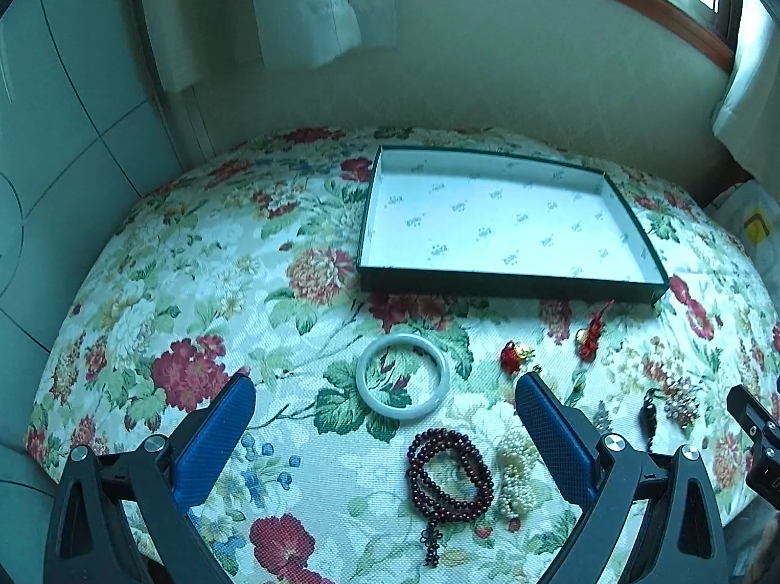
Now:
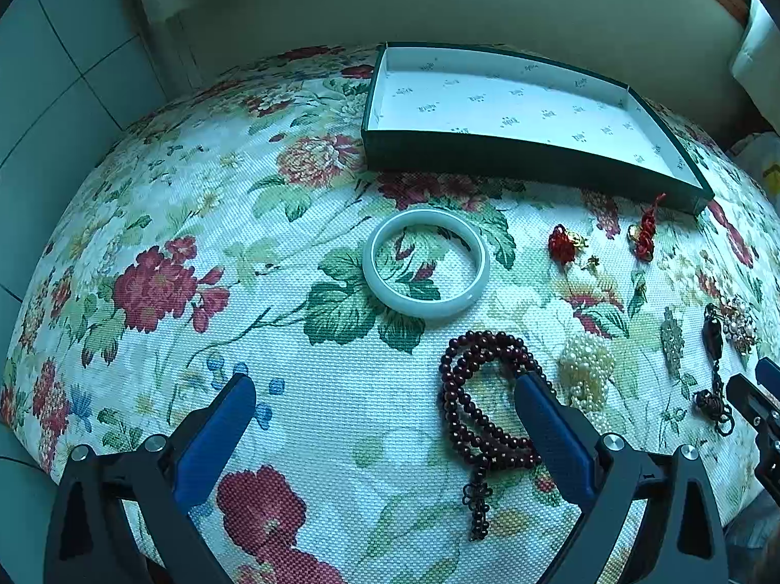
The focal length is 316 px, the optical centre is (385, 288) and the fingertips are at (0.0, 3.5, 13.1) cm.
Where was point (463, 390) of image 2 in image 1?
[423, 469]
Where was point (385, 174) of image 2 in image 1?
[374, 295]
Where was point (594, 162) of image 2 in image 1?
[550, 281]
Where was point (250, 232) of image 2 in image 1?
[268, 340]
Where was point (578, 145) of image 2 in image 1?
[544, 252]
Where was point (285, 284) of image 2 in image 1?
[298, 387]
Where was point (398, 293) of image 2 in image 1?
[380, 400]
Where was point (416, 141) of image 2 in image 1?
[399, 274]
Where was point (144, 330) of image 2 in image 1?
[185, 410]
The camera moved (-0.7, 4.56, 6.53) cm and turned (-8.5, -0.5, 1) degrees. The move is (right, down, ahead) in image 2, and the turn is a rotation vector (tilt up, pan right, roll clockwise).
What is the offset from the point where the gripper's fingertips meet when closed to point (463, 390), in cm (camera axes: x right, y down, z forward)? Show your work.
Match in image 1: (423, 469)
Lens distortion: noticeable, but triangulation still works here
Without the rotation = (423, 469) rotated by (8.5, 0.5, -1) degrees = (426, 411)
Parallax in x = 426 − 463 = -37 px
Pixels from centre = 426 − 385 = 41 px
Depth = (focal length × move right − pixels from centre × move ahead) ÷ parallax = (316 × (-0.7) − 41 × 6.53) ÷ (-37) = (-221.2 − 267.73) ÷ (-37) = -488.93 ÷ (-37) = 13.2 cm
Right of the camera ≈ 3.5 cm
Down from the camera ≈ 4.5 cm
Offset = (right, down, depth) − fingertips = (3.5, 4.5, 13.2) − (0.0, 3.5, 13.1) = (3.5, 1.0, 0.1) cm
Between the fingers? maybe
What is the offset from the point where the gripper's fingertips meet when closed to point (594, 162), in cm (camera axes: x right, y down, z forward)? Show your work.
Match in image 1: (550, 281)
Lens distortion: too large to triangulate
Estimated depth ≈ 17.7 cm
Right of the camera ≈ 15.0 cm
Down from the camera ≈ -9.1 cm
Offset = (right, down, depth) − fingertips = (15.0, -9.1, 17.7) − (0.0, 3.5, 13.1) = (15.0, -12.6, 4.6) cm
Between the fingers? no
